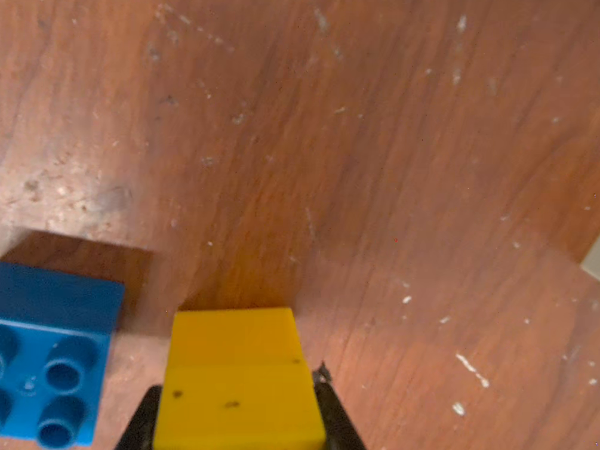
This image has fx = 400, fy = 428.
What's the depth of the blues at [34, 357] in this frame? I need it in cm. Just the number.
Answer:
8.2
What's the camera depth reading for the yellows at [240, 345]? I need it in cm. Just the number.
Answer:
9.7
Is point [138, 309] in excess of 7 cm from the lens? Reply YES or NO.
Answer:
YES
Give me the depth of point [554, 15]. I need it in cm. Just the number.
Answer:
9.6
Estimate depth: point [320, 67]. I need it in cm. Just the number.
Answer:
8.9
Need to know the nearer one: point [426, 116] or point [17, 74].
Answer:
point [17, 74]
